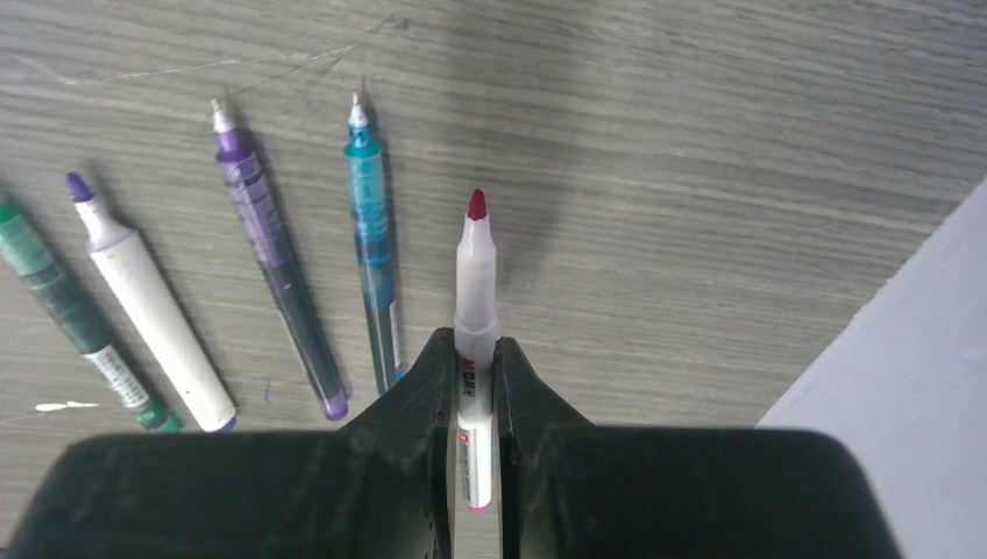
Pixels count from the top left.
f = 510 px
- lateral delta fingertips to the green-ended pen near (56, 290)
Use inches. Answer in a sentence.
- The lateral shift required before the jaws line up with the green-ended pen near (56, 290) is 5.0 inches left.
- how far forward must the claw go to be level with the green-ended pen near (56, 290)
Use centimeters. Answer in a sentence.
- Along where the gripper points, the separation between its tips and the green-ended pen near (56, 290) is 1.4 centimeters.
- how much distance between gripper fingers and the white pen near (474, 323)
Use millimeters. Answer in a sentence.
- The white pen near (474, 323) is located 32 millimeters from the end effector's fingertips.
